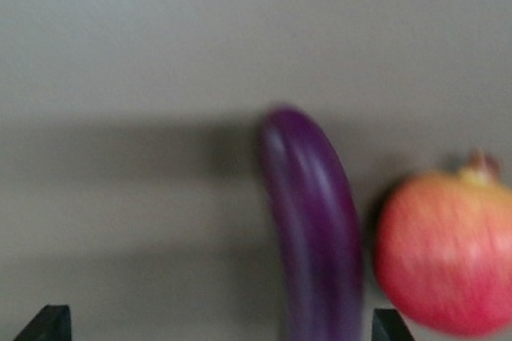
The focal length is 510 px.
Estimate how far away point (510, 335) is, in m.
0.31
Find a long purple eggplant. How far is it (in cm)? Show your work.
Position in the image: (311, 202)
Edges: (285, 273), (361, 267)
Span in pixels = sqrt((361 - 285)^2 + (273 - 267)^2) = 76 px
Physical span: about 3.8 cm
Depth = focal length * physical span / span in pixels = 510 * 3.8 / 76 = 25.5 cm
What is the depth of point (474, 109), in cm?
28.2
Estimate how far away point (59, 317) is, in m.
0.14
